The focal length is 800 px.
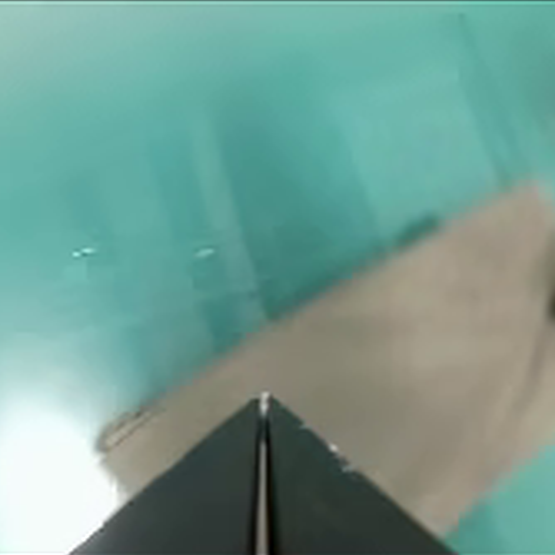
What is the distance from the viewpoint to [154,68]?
0.537 metres

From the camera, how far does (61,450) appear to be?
47.4 cm

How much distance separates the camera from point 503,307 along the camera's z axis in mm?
519

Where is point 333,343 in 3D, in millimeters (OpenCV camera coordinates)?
(35, 42, 501)

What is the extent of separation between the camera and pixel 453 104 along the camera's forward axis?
553mm

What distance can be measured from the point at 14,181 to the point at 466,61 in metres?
0.317

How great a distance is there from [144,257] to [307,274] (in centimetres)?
10.4

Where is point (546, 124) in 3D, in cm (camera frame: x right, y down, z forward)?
(18.7, -10.6, 55.7)

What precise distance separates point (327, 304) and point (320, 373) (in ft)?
0.149

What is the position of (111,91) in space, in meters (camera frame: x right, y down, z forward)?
(-0.110, -0.123, 0.529)

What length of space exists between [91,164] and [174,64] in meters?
0.089

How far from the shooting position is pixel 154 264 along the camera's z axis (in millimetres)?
506

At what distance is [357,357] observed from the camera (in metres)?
0.500

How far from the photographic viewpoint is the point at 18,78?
524mm

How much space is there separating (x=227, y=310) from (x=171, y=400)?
0.066m

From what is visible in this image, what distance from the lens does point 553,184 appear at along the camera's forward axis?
21.52 inches

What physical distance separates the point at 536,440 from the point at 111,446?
265mm

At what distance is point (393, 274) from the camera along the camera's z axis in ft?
1.698
